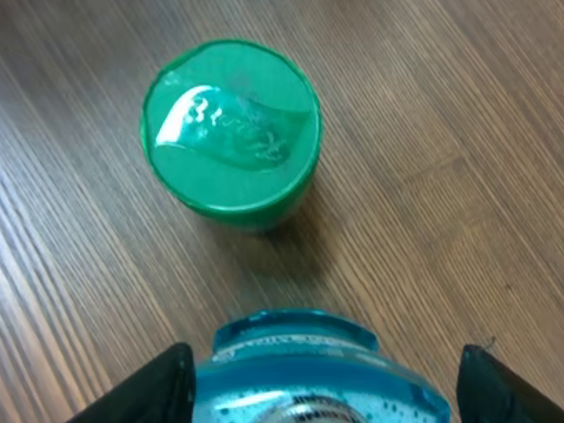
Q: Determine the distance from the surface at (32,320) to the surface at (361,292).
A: 168 mm
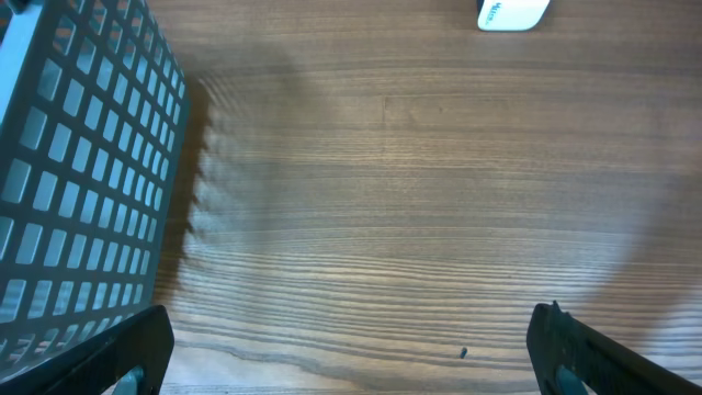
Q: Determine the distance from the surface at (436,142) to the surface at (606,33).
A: 317 mm
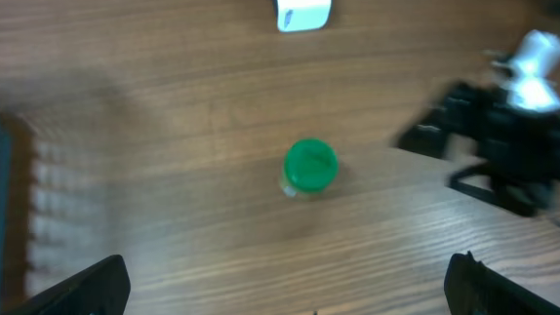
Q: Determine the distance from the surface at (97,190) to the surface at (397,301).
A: 441 mm
